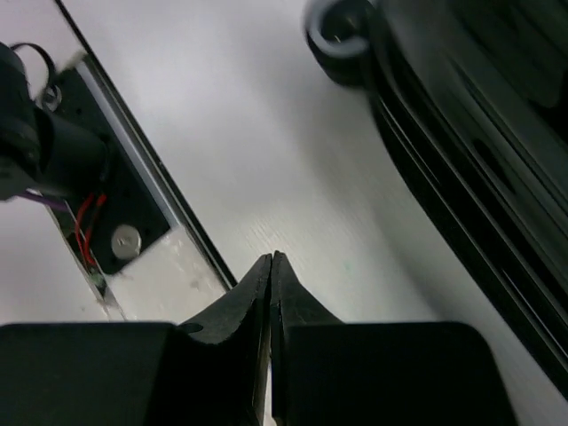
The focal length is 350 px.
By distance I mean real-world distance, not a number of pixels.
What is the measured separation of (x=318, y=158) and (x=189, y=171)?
0.109 m

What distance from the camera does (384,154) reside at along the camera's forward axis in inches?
9.78

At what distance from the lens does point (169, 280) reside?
28.1cm

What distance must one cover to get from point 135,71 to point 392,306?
299 mm

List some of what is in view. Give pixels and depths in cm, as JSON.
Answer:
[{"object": "wheel", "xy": [342, 39], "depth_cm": 26.1}]

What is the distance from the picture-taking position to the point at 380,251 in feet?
0.792

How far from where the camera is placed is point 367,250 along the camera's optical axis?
24.4cm

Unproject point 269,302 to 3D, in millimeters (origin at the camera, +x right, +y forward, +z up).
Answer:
(-4, 96, -24)

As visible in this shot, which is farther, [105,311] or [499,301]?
[105,311]

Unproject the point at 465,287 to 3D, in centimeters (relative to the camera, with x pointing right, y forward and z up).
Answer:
(11.5, 22.4, -4.6)

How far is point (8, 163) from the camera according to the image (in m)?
0.210

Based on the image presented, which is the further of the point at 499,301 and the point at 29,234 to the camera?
the point at 29,234

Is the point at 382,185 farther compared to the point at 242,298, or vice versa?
the point at 382,185

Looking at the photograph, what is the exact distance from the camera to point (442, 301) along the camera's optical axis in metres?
0.226

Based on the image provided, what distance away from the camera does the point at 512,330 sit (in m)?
0.213

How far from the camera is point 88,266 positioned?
0.308 meters

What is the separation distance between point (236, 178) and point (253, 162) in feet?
0.061

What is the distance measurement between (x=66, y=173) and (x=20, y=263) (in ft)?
0.439
